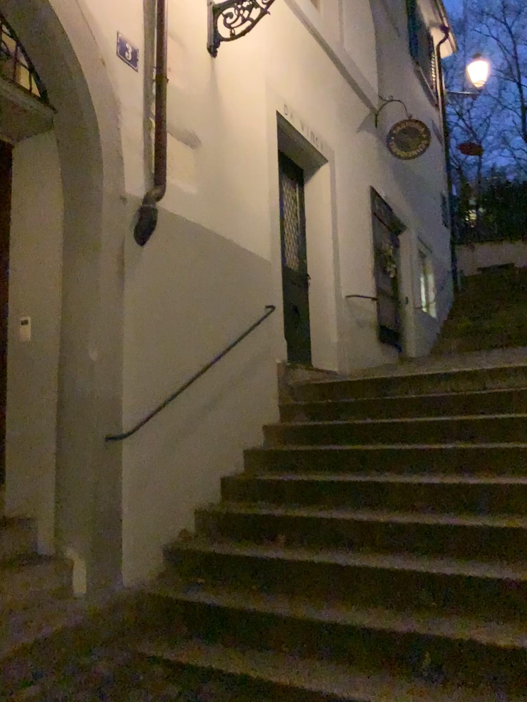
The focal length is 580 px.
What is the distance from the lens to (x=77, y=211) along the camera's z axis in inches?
134

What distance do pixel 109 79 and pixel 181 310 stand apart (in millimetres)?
1436

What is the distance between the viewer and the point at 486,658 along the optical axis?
7.45 ft

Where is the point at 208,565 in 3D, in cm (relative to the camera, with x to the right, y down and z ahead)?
(-31, 127, 336)

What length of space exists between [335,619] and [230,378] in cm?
197

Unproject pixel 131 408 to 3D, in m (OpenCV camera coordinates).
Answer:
(-0.76, 0.38, 3.40)

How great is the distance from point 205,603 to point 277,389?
2.18m

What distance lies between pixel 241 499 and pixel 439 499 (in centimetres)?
128

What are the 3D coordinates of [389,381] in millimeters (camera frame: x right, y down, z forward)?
(1051, 312, 4824)

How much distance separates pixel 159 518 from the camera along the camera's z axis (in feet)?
11.3

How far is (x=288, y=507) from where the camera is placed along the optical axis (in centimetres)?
356

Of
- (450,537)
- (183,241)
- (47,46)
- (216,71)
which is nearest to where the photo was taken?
(450,537)

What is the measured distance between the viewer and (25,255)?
356 centimetres

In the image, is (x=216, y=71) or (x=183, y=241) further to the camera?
(x=216, y=71)

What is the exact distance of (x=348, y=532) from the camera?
10.6 feet

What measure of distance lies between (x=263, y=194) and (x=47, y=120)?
2034 mm

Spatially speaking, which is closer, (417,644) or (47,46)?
(417,644)

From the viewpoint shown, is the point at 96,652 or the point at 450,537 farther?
the point at 450,537

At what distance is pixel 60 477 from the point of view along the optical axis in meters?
3.20

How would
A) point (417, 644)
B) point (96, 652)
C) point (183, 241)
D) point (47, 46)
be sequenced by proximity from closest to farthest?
point (417, 644) < point (96, 652) < point (47, 46) < point (183, 241)

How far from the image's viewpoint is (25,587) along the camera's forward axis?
2.89 metres

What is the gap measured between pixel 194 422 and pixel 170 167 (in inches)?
66.6

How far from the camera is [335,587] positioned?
2875 millimetres
